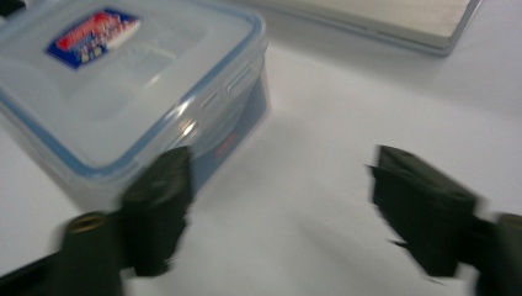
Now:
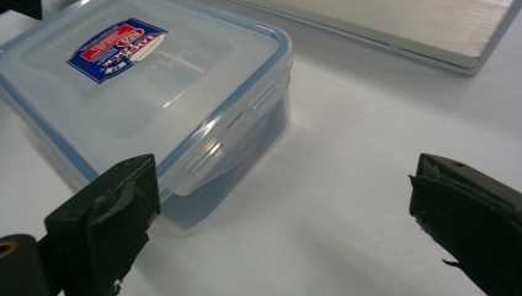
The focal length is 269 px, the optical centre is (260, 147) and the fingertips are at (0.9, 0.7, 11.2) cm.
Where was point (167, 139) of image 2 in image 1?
[142, 121]
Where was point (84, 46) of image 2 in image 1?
[60, 35]
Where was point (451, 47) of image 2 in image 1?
[425, 28]
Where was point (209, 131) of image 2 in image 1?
[184, 111]
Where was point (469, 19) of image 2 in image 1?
[443, 1]
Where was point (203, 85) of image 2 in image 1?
[178, 68]
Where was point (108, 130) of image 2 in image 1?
[85, 115]
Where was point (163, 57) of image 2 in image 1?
[138, 43]
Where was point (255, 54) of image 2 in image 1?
[229, 36]
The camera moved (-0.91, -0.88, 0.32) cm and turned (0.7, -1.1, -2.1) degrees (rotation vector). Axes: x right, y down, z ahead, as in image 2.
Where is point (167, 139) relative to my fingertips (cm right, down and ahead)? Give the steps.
Same point in image 1: (142, 121)
Lens distortion: small
Without the rotation = (142, 121) rotated by (-0.7, 1.1, 2.1) degrees = (149, 120)
Disparity in y = 120 - 139 = -19 px
Pixels from centre = 120 - 147 = -27 px
Depth = (focal length * move down - pixels from centre * move ahead) / disparity = (269 * (-0.88) - (-27) * 0.32) / (-19) = (-236.72 - (-8.64)) / (-19) = -228.08 / (-19) = 12.0 cm
Right of the camera = (x - centre x) * depth / focal length = (167 - 260) * 12.0 / 269 = -4.1 cm
Down from the camera = (y - centre y) * depth / focal length = (139 - 147) * 12.0 / 269 = -0.4 cm
From the fingertips = (right, down, depth) - fingertips = (-4.1, -0.4, 12.0) - (0.9, 0.7, 11.2) = (-5.0, -1.1, 0.8) cm
Between the fingers? no
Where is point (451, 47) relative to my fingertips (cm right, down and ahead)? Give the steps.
Same point in image 1: (425, 28)
Lens distortion: small
Without the rotation = (425, 28) rotated by (-0.7, 1.1, 2.1) degrees = (436, 37)
Disparity in x = 436 - 451 = -15 px
Pixels from centre = 436 - 260 = 176 px
Depth = (focal length * move right - pixels from centre * move ahead) / disparity = (269 * (-0.91) - 176 * 0.32) / (-15) = (-244.79 - 56.32) / (-15) = -301.11 / (-15) = 20.1 cm
Right of the camera ~ 14.4 cm
Down from the camera ~ -7.6 cm
From the fingertips = (right, down, depth) - fingertips = (14.4, -7.6, 20.1) - (0.9, 0.7, 11.2) = (13.5, -8.3, 8.9) cm
Between the fingers? no
